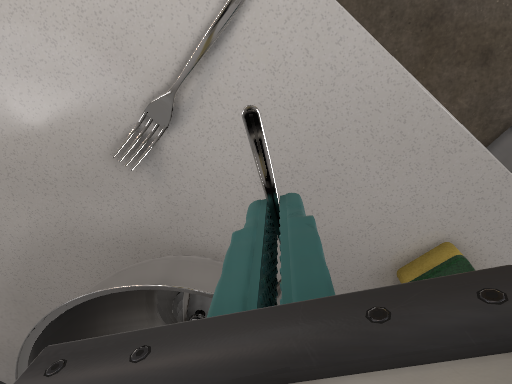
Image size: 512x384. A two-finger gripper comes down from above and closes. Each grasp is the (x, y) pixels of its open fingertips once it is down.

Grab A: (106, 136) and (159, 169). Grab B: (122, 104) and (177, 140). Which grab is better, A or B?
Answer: A

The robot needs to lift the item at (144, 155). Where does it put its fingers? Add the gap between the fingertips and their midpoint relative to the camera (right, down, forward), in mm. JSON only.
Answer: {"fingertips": [[116, 131], [157, 162]], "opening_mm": 46, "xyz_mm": [-112, -42, 307]}

